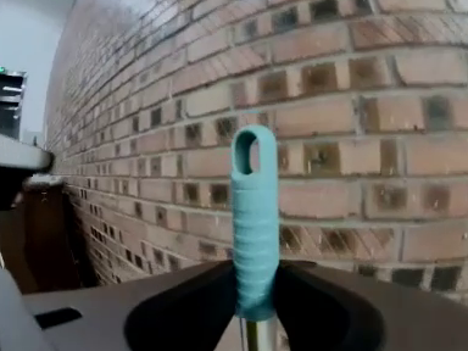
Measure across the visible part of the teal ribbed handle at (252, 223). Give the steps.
Physical size ≈ 2.3 cm
Edge pixels: (233, 224), (278, 223)
Size in pixels = sqrt((278 - 233)^2 + (224 - 223)^2) = 45 px
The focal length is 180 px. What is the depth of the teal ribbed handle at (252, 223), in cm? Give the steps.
Depth = focal length * physical size / size in pixels = 180 * 2.3 / 45 = 9.2 cm
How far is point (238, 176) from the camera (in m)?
0.090
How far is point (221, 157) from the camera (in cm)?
31.6
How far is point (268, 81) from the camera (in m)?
0.272
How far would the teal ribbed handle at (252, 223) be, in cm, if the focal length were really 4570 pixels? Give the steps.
Depth = focal length * physical size / size in pixels = 4570 * 2.3 / 45 = 233.6 cm
